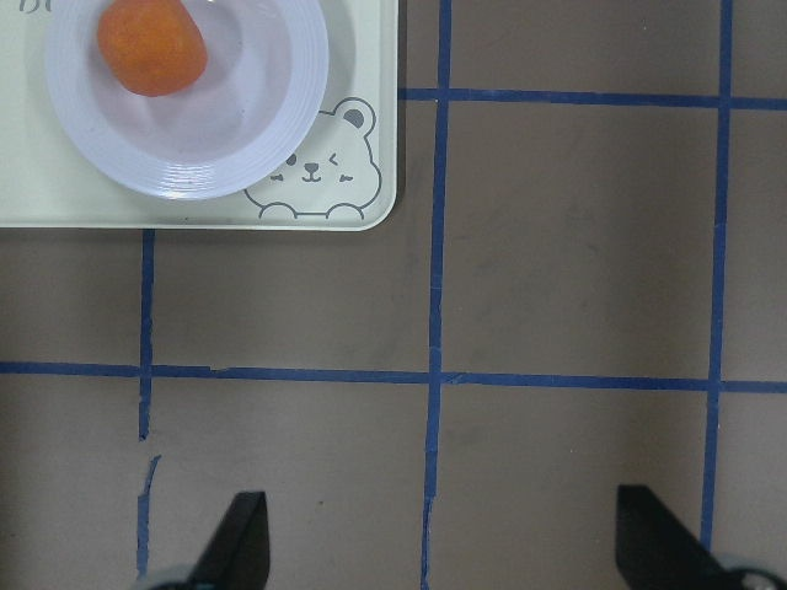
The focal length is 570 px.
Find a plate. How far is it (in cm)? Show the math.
Position in the image: (205, 140)
Endpoints: (52, 99), (321, 99)
Span in pixels = 321 - 52 = 269 px
Real span ≈ 21.4 cm
Distance from the camera = focal length × real span / span in pixels = 570 × 21.4 / 269 = 45.3 cm
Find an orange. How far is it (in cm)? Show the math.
Position in the image: (151, 46)
Endpoints: (100, 48), (205, 48)
Span in pixels = 205 - 100 = 105 px
Real span ≈ 7.5 cm
Distance from the camera = focal length × real span / span in pixels = 570 × 7.5 / 105 = 40.7 cm
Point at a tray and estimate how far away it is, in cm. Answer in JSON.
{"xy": [53, 189], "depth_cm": 48.0}
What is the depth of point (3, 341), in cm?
48.4
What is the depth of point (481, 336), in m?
0.486
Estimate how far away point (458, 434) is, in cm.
48.9
